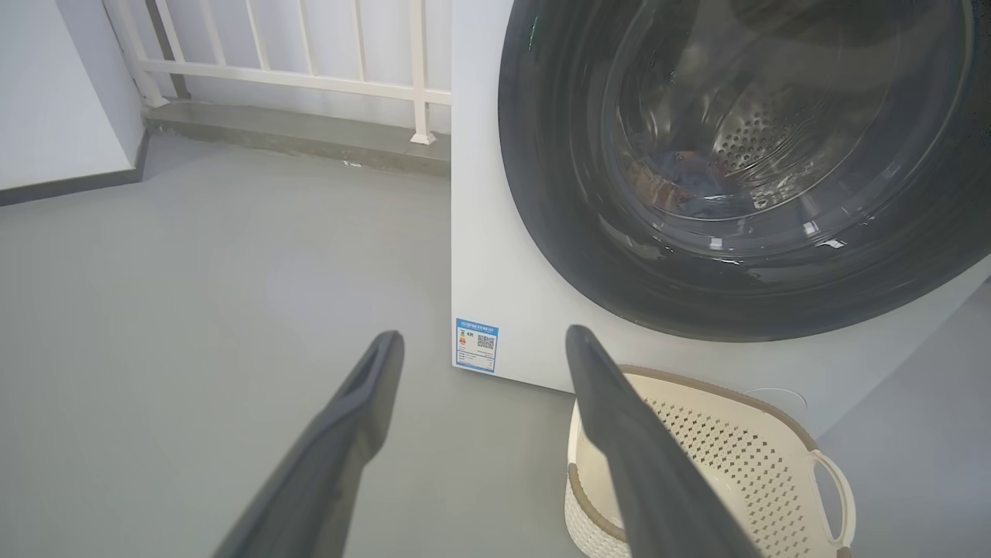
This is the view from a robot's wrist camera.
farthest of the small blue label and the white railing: The white railing
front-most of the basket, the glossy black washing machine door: The glossy black washing machine door
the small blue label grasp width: 2.7 in
